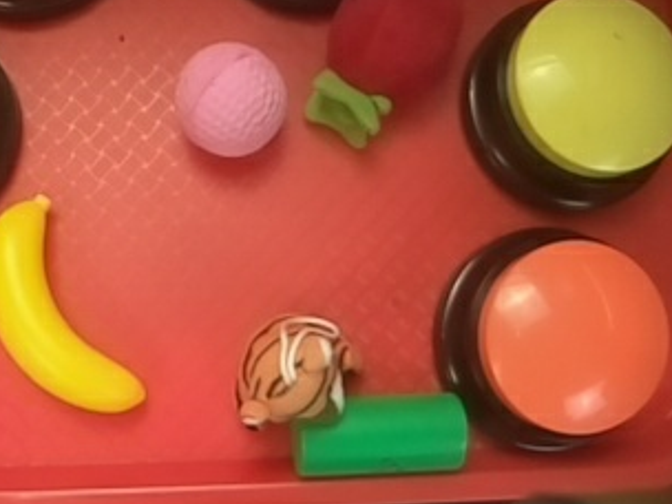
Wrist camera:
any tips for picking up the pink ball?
Grip both sides gently; it may roll.

For the log: distance between the yellow button near (593, 91) and the glossy yellow toy banana near (51, 308)? Round it. Write numbers in words.
twenty-two centimetres

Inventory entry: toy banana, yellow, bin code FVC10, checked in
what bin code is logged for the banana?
FVC10

In this picture, how far from the camera is the yellow button near (593, 91)? Round it. Write numbers in words.
thirty centimetres

Find the distance between the glossy yellow toy banana near (51, 308) and the camera. Round it. Write numbers in words.
twenty-seven centimetres

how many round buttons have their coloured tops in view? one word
Two

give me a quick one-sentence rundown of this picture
A red tray holds a toy banana, a pink textured ball, a red item with a green top, a brown-and-white trinket, a green cylinder and some round buttons with black bases.

